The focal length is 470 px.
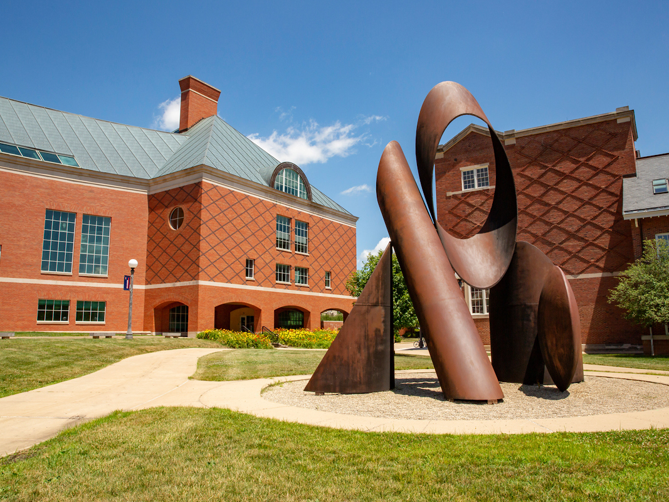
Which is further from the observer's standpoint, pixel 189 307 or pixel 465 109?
pixel 189 307

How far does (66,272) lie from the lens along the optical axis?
2783 cm

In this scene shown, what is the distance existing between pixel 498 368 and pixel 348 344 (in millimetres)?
3748

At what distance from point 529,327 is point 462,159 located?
62.9 ft

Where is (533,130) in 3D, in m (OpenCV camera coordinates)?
(10.90, -6.62, 25.26)

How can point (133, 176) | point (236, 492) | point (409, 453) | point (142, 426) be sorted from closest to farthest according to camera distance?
point (236, 492) → point (409, 453) → point (142, 426) → point (133, 176)

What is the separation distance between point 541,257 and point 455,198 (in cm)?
1788

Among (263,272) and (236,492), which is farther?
(263,272)

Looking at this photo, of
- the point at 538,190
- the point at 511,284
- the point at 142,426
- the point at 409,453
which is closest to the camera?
the point at 409,453

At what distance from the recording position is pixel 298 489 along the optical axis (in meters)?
3.66

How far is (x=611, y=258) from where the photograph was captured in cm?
2280

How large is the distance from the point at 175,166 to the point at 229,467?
98.1ft

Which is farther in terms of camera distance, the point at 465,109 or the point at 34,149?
the point at 34,149

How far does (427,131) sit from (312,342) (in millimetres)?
20496

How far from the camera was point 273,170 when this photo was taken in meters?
33.4

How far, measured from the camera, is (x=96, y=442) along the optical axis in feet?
17.2

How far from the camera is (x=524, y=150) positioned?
2563 centimetres

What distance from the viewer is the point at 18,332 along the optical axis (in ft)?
82.9

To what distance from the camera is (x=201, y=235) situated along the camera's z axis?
28.1 m

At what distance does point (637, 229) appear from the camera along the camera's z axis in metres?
21.7

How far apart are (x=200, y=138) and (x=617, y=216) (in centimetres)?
2698

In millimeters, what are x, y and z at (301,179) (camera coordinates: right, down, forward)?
(-2501, -5499, 36161)

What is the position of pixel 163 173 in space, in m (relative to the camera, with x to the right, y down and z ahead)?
(-11.45, -5.21, 31.77)
